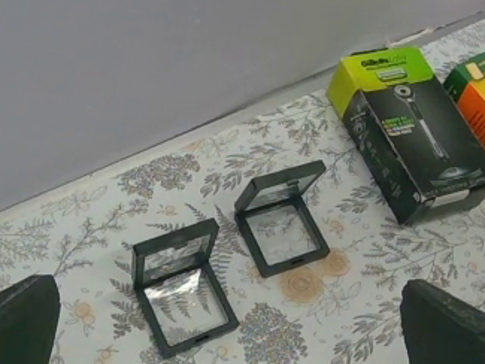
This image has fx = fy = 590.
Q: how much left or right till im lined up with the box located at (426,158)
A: About 6.3 inches to the right, I think.
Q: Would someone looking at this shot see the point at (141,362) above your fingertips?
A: No.
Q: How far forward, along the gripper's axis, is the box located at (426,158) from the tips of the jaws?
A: Roughly 10.7 inches ahead of the tips.
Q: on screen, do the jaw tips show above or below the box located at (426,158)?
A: In the image, the jaw tips are below the box located at (426,158).
